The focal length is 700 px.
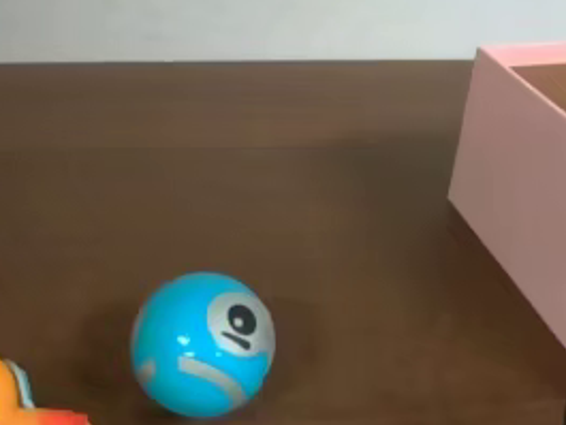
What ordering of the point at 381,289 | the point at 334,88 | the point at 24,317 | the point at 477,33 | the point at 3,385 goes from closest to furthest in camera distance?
the point at 3,385, the point at 24,317, the point at 381,289, the point at 334,88, the point at 477,33

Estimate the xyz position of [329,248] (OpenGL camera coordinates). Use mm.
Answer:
(26, -20, -398)

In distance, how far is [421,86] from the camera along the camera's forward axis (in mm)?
581

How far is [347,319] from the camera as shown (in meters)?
0.351

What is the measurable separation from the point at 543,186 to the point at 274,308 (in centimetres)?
14.4

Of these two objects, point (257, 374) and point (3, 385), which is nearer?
point (3, 385)

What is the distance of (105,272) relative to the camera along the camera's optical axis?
1.216ft

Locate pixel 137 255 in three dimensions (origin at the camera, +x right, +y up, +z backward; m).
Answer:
(-0.081, -0.023, -0.384)

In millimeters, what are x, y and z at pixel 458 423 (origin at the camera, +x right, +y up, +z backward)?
(73, -88, -304)

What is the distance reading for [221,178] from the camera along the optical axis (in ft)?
1.482

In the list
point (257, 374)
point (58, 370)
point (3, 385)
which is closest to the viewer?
point (3, 385)

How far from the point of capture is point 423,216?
428mm

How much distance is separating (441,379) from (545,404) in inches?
1.75

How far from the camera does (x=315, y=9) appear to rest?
0.593m

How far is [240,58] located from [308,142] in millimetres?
154

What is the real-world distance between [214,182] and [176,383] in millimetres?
202

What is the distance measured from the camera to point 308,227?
0.414 metres

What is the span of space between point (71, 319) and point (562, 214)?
239mm

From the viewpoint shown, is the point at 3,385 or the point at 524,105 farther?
the point at 524,105

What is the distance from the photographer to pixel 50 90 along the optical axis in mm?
550

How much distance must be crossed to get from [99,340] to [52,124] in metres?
0.228

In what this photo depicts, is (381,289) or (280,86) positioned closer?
(381,289)

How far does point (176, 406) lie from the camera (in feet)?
0.898
